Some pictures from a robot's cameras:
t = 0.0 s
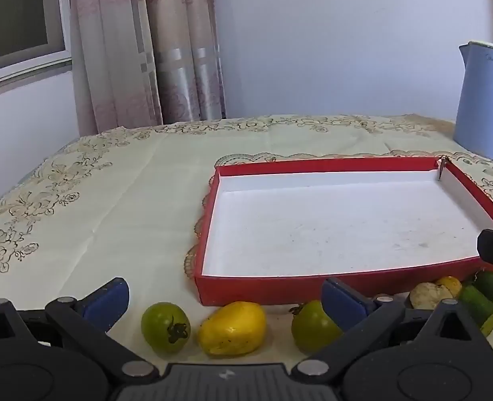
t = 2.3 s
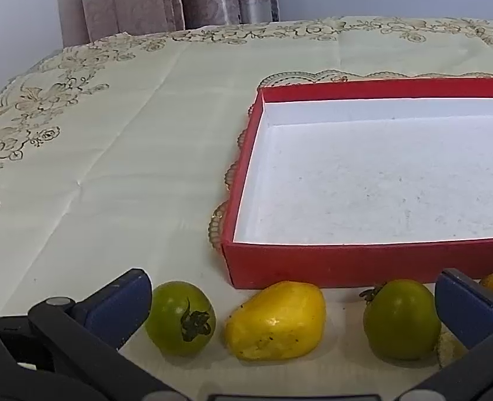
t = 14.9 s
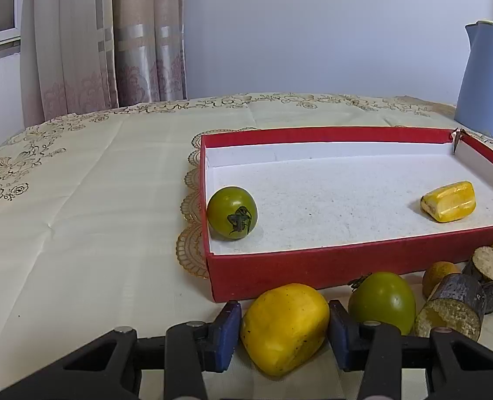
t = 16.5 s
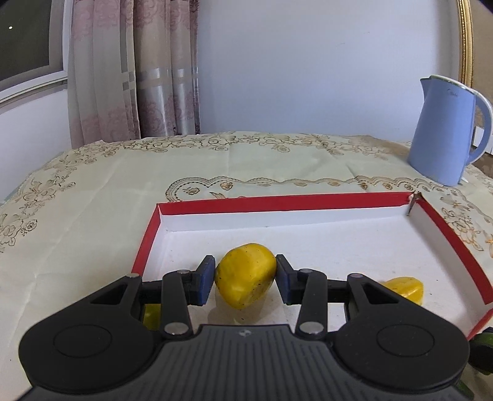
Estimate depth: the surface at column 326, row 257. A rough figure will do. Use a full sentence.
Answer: By my estimate, the surface at column 326, row 257 is 8 inches from the camera.
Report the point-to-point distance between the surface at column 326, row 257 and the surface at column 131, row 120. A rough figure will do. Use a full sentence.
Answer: In the real scene, the surface at column 326, row 257 and the surface at column 131, row 120 are separated by 30 inches, point to point.
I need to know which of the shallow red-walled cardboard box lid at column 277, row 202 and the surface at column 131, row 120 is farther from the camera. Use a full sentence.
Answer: Out of the shallow red-walled cardboard box lid at column 277, row 202 and the surface at column 131, row 120, the one further from the camera is the surface at column 131, row 120.
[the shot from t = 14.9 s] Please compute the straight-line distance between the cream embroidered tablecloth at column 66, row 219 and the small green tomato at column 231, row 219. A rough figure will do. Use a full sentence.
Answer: The estimated distance from the small green tomato at column 231, row 219 to the cream embroidered tablecloth at column 66, row 219 is 6 inches.
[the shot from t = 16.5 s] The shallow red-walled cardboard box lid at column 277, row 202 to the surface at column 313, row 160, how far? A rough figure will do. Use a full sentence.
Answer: Between the shallow red-walled cardboard box lid at column 277, row 202 and the surface at column 313, row 160, the distance is 8 inches.
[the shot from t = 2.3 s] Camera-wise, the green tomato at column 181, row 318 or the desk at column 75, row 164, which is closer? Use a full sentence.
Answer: Between the green tomato at column 181, row 318 and the desk at column 75, row 164, the one that comes first in depth is the green tomato.
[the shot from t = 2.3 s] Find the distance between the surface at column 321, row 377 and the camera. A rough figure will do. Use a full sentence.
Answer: The camera is separated from the surface at column 321, row 377 by 7 inches.
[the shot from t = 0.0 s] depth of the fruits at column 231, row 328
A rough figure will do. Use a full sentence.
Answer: From the lens, the fruits at column 231, row 328 are about 7 inches away.
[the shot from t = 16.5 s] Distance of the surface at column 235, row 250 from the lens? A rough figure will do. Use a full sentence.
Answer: The picture puts the surface at column 235, row 250 at a depth of 6 inches.
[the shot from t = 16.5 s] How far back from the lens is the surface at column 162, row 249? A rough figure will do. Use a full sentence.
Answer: From the lens, the surface at column 162, row 249 is about 8 inches away.
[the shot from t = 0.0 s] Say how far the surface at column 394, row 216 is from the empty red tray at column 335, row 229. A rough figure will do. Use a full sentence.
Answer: The vector from the surface at column 394, row 216 to the empty red tray at column 335, row 229 has a length of 3 inches.
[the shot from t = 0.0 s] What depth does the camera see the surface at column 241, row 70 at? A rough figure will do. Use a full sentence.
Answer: The camera sees the surface at column 241, row 70 at a depth of 50 inches.
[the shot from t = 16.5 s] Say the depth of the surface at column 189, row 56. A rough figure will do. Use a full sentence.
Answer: The z-distance from the camera to the surface at column 189, row 56 is 34 inches.
